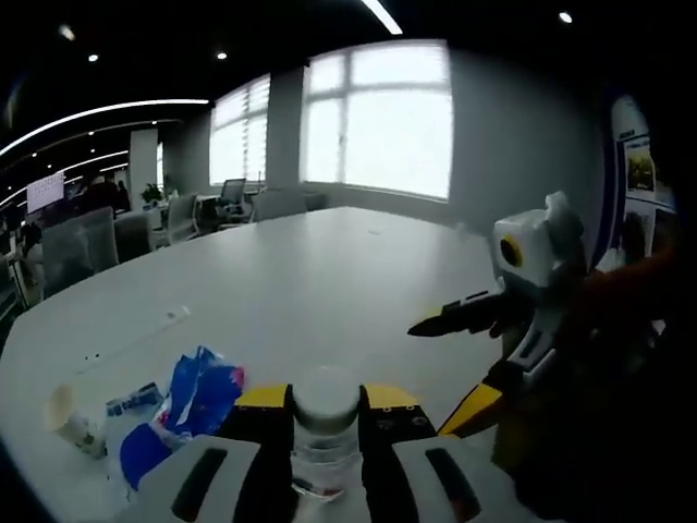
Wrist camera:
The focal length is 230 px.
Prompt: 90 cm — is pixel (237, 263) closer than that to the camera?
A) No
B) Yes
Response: B

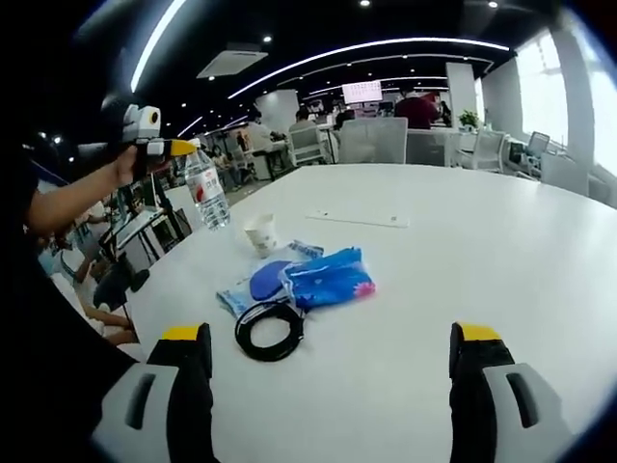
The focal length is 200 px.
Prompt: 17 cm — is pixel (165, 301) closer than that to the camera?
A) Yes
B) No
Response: B

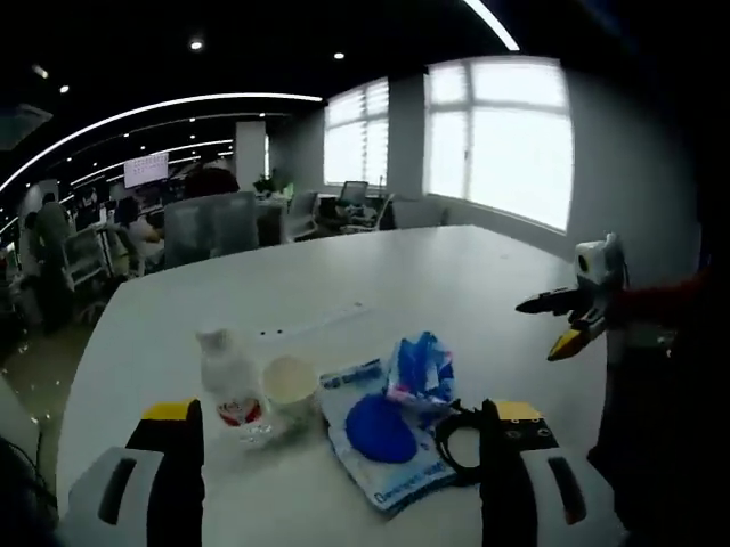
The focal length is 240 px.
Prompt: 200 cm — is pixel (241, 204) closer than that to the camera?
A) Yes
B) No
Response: A

